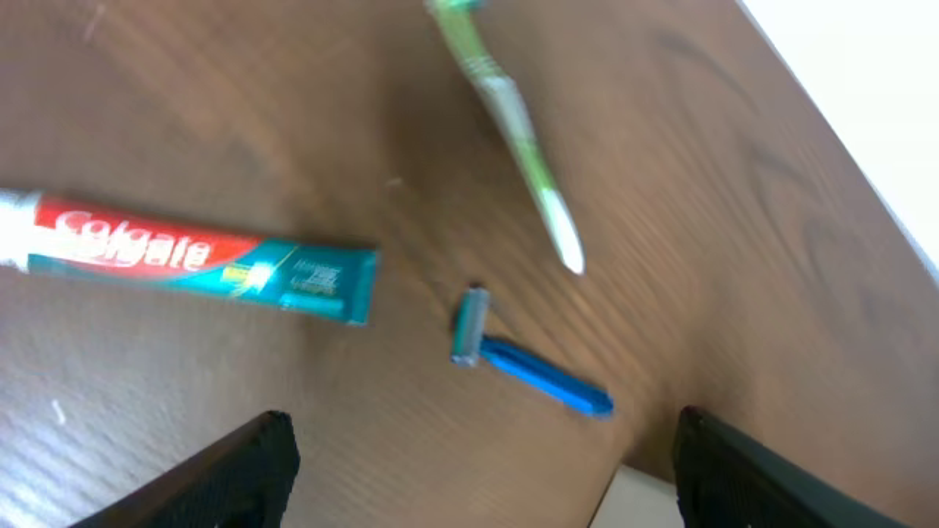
Scanning the photo from the right edge inward, does the green-and-white toothbrush at (493, 82) show up earlier than the red Colgate toothpaste tube at (66, 239)?
Yes
Of the statements the red Colgate toothpaste tube at (66, 239) is nearer or the green-and-white toothbrush at (493, 82) is nearer, regarding closeness to the lens, which one holds?
The red Colgate toothpaste tube is nearer
Adding atmospheric haze in post, where far objects fade toward gray, which of the green-and-white toothbrush at (493, 82) or the red Colgate toothpaste tube at (66, 239) would keep more of its original color?
The red Colgate toothpaste tube
When swapping the green-and-white toothbrush at (493, 82) and the red Colgate toothpaste tube at (66, 239), which object travels toward the right of the frame: the red Colgate toothpaste tube at (66, 239) or the green-and-white toothbrush at (493, 82)?
The red Colgate toothpaste tube
